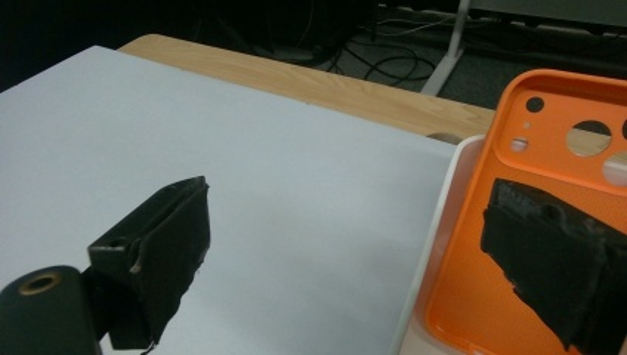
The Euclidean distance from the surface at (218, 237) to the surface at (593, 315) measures 23 centimetres.
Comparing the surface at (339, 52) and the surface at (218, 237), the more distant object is the surface at (339, 52).
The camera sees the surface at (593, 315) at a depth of 6 centimetres.
